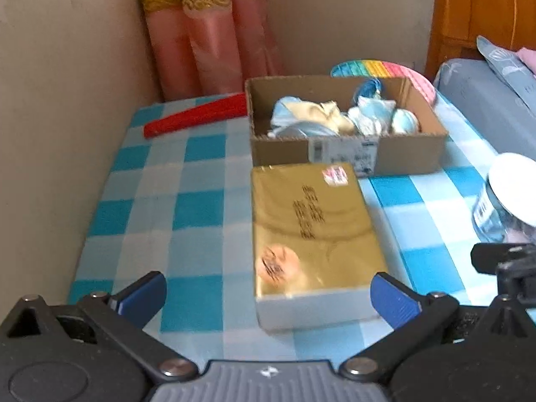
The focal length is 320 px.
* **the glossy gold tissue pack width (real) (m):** 0.09
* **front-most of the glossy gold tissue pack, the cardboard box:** glossy gold tissue pack
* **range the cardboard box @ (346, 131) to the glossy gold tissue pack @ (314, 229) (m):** 0.14
